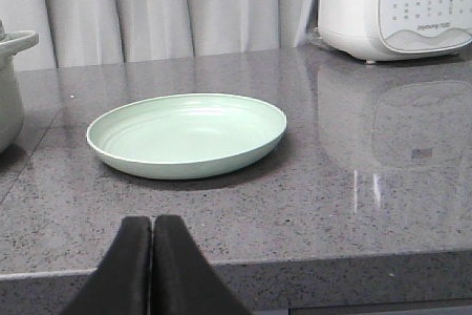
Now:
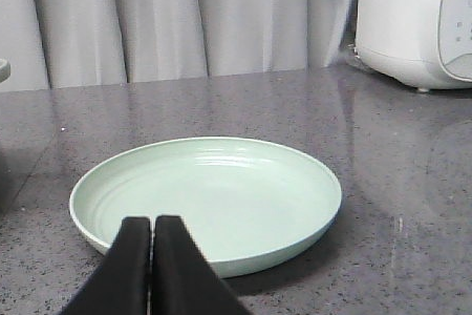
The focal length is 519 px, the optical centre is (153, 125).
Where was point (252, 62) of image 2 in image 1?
[231, 44]
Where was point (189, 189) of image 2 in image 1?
[176, 130]
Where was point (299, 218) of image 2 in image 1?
[256, 144]
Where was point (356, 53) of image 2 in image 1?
[318, 34]
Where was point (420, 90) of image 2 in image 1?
[367, 62]
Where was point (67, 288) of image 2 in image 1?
[88, 190]
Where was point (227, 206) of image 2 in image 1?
[204, 140]
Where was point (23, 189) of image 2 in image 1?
[45, 136]
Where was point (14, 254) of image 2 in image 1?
[45, 173]
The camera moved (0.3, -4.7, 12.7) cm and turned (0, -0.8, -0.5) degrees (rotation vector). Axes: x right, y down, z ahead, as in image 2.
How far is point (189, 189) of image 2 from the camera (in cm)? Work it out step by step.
Match in image 1: (176, 130)
Lens distortion: small
Corrected for the turn = (176, 130) rotated by (0, 0.8, 0.5) degrees = (183, 130)
Shift in y = 130 − 189 = -59 px
Pixels from centre = 130 − 125 = 5 px
Depth = (focal length × move down − pixels from centre × move ahead) / shift = (519 × (-4.7) − 5 × 12.7) / (-59) = (-2439.3 − 63.5) / (-59) = -2502.8 / (-59) = 42.4 cm
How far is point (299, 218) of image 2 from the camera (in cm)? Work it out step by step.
Match in image 1: (256, 144)
Lens distortion: small
Corrected for the turn = (256, 144) rotated by (0, 0.8, 0.5) degrees = (263, 145)
Shift in y = 145 − 218 = -73 px
Pixels from centre = 145 − 125 = 20 px
Depth = (focal length × move down − pixels from centre × move ahead) / shift = (519 × (-4.7) − 20 × 12.7) / (-73) = (-2439.3 − 254) / (-73) = -2693.3 / (-73) = 36.9 cm
